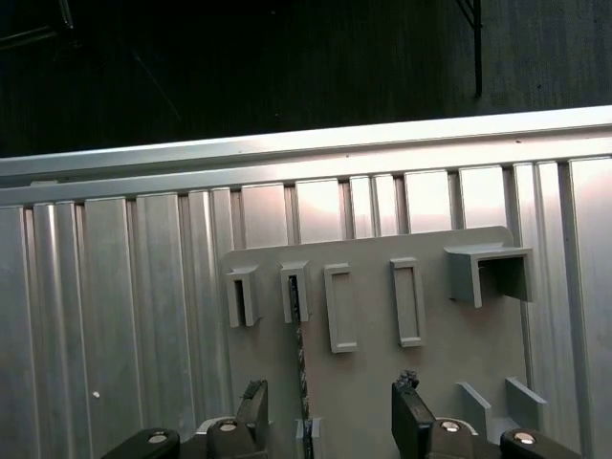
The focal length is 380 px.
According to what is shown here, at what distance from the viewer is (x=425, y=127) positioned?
10.80 inches

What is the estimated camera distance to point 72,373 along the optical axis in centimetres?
28.1

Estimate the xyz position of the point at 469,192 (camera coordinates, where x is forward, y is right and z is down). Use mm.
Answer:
(275, 120, -31)

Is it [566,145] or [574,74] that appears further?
[574,74]

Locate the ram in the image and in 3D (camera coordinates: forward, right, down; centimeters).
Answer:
(299, 360), at (25.5, -0.3, 8.4)

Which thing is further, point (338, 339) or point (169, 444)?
point (338, 339)

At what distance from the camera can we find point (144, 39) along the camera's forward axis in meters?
1.13

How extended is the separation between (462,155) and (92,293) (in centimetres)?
29.2

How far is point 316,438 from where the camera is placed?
0.816 ft

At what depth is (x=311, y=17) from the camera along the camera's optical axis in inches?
44.42

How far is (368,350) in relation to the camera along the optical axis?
0.882 ft

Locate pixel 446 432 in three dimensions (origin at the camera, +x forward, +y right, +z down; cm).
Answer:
(10.1, 3.8, 5.3)

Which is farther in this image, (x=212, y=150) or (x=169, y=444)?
(x=212, y=150)

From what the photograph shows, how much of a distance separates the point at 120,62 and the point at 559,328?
1.27 meters

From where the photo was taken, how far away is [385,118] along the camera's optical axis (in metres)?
1.11

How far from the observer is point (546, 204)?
273 millimetres

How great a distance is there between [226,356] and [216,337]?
0.62 inches

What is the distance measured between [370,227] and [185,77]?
1.05m

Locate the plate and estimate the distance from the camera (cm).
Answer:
(369, 403), 26.9 cm
